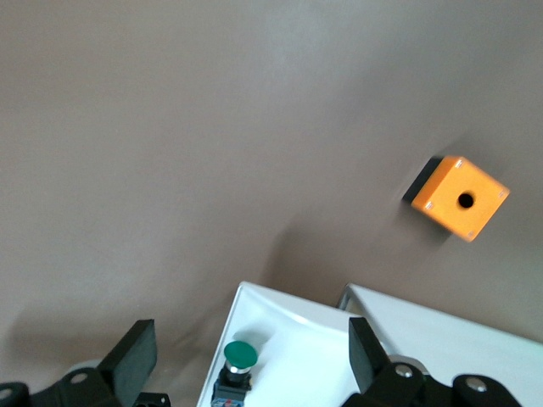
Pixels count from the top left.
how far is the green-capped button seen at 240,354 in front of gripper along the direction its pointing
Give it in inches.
The axial distance from the jaws to the green-capped button seen at 240,354 is 6.8 inches.
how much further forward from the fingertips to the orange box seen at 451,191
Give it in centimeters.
Along the gripper's pointing direction, the orange box seen at 451,191 lies ahead of the fingertips by 22.1 centimeters.
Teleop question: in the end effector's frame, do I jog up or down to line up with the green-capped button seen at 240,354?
To aim directly at the green-capped button seen at 240,354, the end effector must shift, in its own frame, down.
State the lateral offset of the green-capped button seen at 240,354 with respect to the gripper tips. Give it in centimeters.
With respect to the gripper tips, the lateral displacement of the green-capped button seen at 240,354 is 2.3 centimeters to the left.
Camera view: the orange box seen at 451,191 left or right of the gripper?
The orange box seen at 451,191 is positioned to the gripper's right.
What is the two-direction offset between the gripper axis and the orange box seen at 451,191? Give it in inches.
To center the orange box seen at 451,191 on the tool axis, the gripper moves 8.7 inches to the right and 2.0 inches up.
